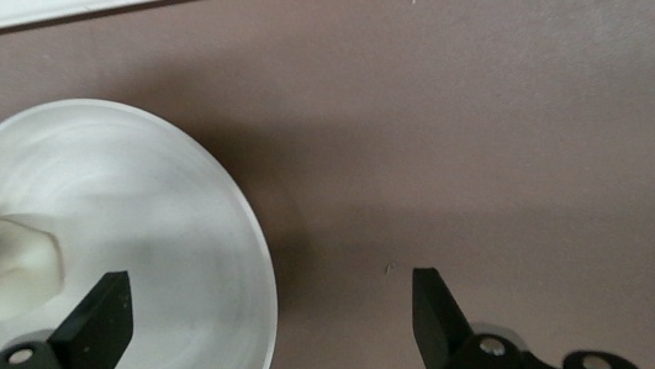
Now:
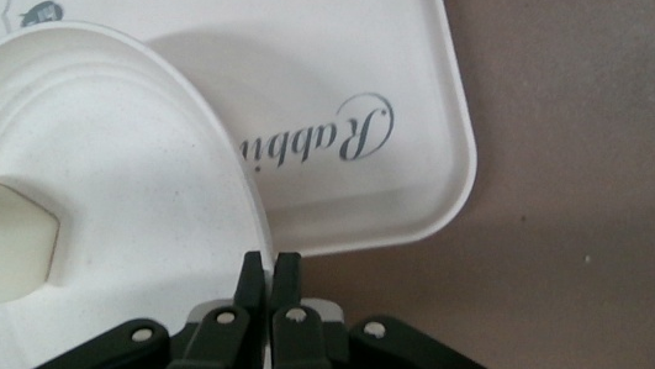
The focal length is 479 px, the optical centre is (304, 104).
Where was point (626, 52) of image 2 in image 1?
out of view
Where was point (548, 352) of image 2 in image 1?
[378, 75]
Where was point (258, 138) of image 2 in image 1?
out of view
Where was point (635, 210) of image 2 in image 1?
out of view
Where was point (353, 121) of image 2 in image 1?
out of view
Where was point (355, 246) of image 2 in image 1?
out of view
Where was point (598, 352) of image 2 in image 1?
[415, 72]
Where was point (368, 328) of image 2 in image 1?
on the gripper
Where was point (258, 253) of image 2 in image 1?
on the gripper
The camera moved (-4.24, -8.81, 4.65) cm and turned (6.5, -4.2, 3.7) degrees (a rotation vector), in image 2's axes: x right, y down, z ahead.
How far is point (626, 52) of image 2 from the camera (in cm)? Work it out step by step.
In image 1: out of view, so can't triangulate
Depth ≈ 18.3 cm
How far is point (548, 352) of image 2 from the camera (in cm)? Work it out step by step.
In image 1: (378, 75)
Lens distortion: small
Corrected for the turn = (378, 75) rotated by (-6.5, 4.2, -3.7) degrees = (414, 123)
Disparity in y = 123 - 352 = -229 px
Pixels from centre = 123 - 104 = 19 px
Depth = (focal length * move down - pixels from centre * move ahead) / disparity = (479 * (-8.81) - 19 * 4.65) / (-229) = (-4219.99 - 88.35) / (-229) = -4308.34 / (-229) = 18.8 cm
